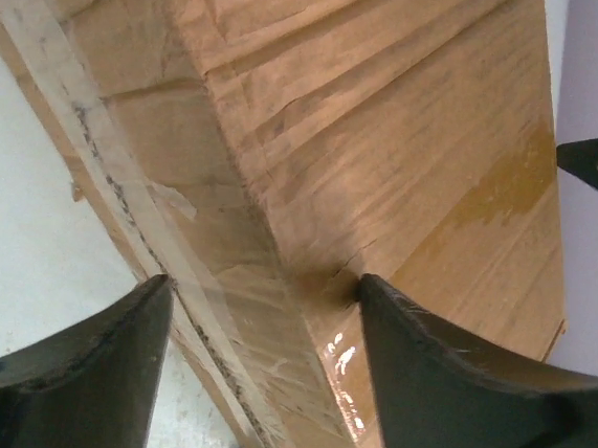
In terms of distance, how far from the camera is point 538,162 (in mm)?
247

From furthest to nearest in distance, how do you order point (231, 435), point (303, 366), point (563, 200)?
point (563, 200) → point (231, 435) → point (303, 366)

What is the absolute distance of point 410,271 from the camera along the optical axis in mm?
172

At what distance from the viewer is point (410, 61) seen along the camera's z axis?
0.156 metres

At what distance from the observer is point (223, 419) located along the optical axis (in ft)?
0.946

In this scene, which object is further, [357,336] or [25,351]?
[357,336]

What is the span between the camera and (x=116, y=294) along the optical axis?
23.1 centimetres

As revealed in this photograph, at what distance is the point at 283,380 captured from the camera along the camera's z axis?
0.560 feet

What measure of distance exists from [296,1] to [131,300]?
9.0 centimetres

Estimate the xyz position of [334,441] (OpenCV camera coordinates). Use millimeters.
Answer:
(14, 85, 175)

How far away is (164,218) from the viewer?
0.498ft

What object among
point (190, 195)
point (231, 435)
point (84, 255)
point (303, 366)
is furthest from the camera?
point (231, 435)

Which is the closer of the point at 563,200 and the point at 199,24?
the point at 199,24

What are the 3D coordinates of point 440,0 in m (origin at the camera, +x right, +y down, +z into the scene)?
(0.050, -0.080, 0.165)

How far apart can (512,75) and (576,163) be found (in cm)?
13.2

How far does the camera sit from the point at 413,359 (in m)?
0.095

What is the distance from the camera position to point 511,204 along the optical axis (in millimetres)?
229

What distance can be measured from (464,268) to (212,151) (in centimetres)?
13.5

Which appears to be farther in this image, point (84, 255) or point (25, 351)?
point (84, 255)

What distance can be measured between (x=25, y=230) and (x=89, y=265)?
3.4 centimetres

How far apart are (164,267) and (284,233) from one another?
0.255 ft

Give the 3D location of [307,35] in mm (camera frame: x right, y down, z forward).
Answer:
(2, -51, 123)

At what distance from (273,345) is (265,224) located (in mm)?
57
